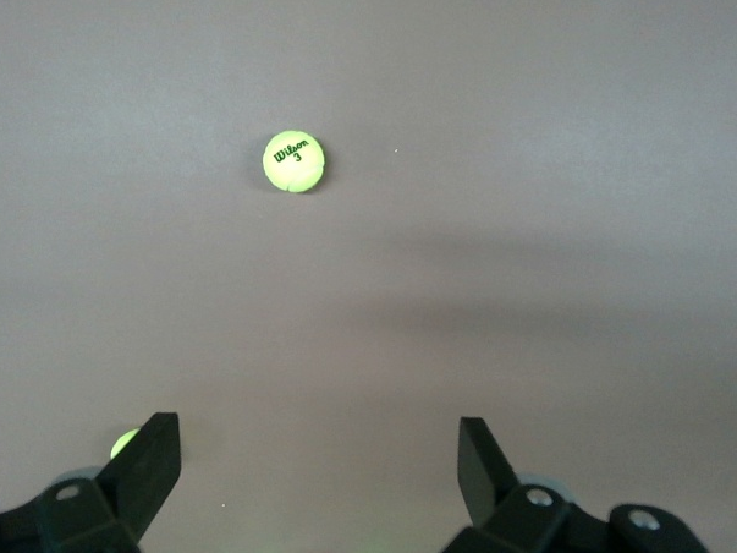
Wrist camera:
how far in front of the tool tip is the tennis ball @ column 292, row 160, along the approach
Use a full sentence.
Along the gripper's pointing direction, the tennis ball @ column 292, row 160 lies ahead of the fingertips by 36.3 cm.
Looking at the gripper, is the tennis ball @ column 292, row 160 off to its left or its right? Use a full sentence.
To grasp the tennis ball @ column 292, row 160, the jaws have to slide left.
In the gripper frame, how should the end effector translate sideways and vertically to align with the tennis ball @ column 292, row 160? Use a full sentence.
It's 5.2 cm left and 14.3 cm up in the gripper's frame.
